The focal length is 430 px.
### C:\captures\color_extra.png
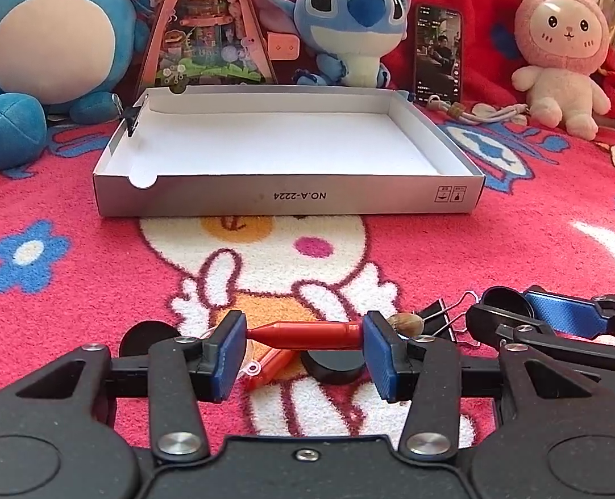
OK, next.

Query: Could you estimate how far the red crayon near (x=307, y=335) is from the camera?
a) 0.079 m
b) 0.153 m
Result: b) 0.153 m
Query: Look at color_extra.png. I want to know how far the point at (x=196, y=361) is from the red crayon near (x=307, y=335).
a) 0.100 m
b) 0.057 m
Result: b) 0.057 m
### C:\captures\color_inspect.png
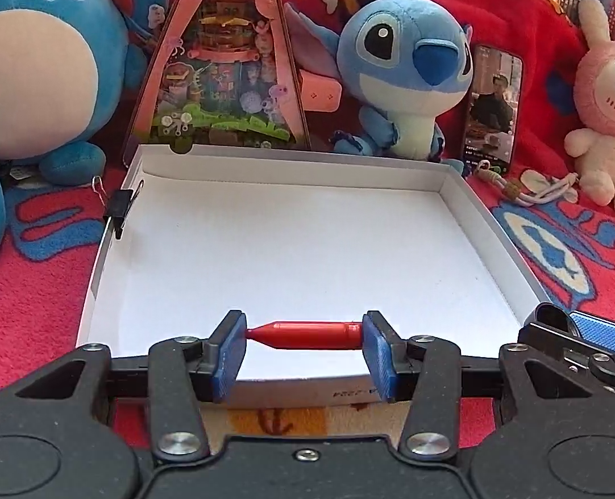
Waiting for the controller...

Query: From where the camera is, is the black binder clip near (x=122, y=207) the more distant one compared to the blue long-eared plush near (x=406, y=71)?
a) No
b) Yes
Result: a) No
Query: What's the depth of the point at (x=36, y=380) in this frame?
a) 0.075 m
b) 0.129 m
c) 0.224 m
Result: a) 0.075 m
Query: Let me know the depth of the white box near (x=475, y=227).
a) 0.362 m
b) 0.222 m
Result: a) 0.362 m
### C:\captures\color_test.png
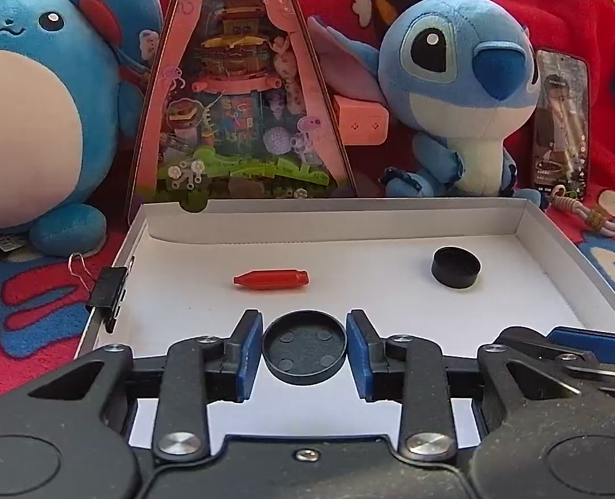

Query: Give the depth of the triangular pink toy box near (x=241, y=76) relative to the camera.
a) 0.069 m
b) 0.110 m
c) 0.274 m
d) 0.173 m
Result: c) 0.274 m
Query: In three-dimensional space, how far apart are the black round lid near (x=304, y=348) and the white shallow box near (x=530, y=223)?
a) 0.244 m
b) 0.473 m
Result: a) 0.244 m
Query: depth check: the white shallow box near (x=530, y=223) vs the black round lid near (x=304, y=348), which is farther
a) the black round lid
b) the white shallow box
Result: b) the white shallow box
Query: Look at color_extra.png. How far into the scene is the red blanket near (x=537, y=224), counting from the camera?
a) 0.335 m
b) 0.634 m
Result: a) 0.335 m
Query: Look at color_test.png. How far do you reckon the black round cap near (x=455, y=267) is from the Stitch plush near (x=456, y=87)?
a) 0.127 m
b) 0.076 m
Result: a) 0.127 m
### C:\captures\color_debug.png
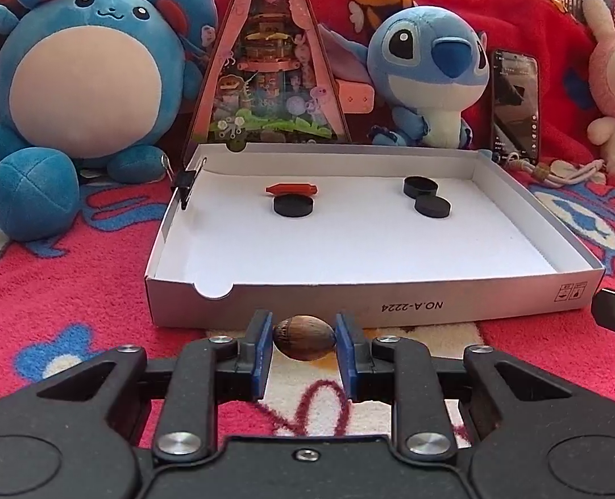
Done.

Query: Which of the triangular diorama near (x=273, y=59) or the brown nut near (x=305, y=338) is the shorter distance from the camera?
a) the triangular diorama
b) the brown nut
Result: b) the brown nut
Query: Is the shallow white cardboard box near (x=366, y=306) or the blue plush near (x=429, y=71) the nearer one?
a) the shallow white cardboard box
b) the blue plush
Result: a) the shallow white cardboard box
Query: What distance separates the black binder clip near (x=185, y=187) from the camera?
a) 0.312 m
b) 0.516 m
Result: a) 0.312 m
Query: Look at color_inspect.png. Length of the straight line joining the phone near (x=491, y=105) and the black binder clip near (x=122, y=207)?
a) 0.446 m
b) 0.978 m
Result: a) 0.446 m
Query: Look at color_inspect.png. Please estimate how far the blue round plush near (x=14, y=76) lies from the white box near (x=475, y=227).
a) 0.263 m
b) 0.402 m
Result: b) 0.402 m
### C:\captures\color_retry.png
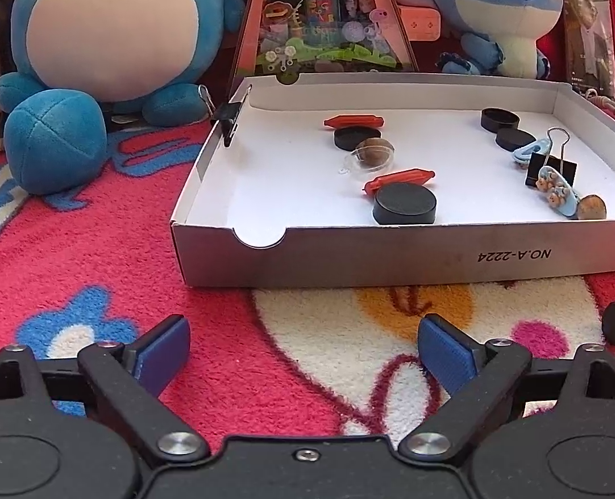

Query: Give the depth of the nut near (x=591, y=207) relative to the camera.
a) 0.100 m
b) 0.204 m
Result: b) 0.204 m
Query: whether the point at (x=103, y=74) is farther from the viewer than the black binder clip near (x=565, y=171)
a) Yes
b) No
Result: a) Yes
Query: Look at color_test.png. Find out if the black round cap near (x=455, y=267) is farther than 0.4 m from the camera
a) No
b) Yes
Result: a) No
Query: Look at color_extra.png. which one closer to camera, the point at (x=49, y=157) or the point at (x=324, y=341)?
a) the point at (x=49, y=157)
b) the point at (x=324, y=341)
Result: b) the point at (x=324, y=341)
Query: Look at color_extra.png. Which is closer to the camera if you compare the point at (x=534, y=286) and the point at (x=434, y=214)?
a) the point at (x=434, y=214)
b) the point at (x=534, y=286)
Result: b) the point at (x=534, y=286)
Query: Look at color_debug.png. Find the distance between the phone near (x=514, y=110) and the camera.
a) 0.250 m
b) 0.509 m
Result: b) 0.509 m
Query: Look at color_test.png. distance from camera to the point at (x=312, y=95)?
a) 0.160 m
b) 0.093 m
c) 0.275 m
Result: c) 0.275 m
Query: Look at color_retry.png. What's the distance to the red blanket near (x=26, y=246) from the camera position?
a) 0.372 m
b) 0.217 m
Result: b) 0.217 m
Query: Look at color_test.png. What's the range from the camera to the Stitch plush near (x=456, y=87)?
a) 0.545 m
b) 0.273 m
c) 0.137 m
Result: b) 0.273 m
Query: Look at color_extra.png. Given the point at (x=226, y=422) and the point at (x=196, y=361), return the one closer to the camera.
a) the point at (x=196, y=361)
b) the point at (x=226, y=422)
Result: a) the point at (x=196, y=361)
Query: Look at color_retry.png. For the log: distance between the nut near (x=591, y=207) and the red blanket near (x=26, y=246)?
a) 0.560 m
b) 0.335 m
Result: b) 0.335 m
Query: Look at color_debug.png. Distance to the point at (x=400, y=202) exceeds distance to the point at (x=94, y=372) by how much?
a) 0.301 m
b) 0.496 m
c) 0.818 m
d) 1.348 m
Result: a) 0.301 m
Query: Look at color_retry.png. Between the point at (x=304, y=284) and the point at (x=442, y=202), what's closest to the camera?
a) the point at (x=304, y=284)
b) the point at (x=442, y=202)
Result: a) the point at (x=304, y=284)
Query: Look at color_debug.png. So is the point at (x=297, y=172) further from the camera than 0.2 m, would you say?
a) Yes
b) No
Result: a) Yes
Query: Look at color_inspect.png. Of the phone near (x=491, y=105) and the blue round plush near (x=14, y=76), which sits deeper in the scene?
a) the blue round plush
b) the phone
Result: b) the phone
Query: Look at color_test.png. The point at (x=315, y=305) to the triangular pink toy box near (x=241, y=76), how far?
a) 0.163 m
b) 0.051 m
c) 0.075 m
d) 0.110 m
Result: a) 0.163 m
